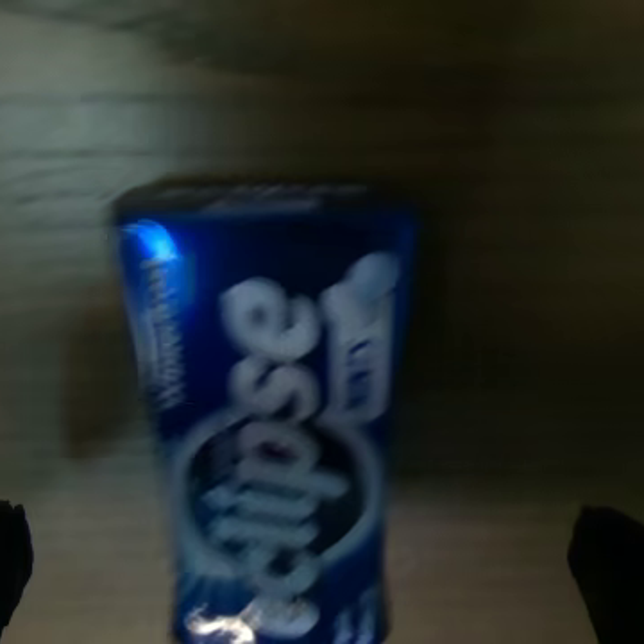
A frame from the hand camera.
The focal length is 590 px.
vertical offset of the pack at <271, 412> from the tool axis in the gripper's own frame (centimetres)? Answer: 2.6 centimeters up
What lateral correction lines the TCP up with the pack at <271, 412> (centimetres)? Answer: 0.5 centimeters left
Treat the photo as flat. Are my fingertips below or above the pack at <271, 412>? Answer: below
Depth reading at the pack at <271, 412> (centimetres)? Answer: 8.0 centimeters
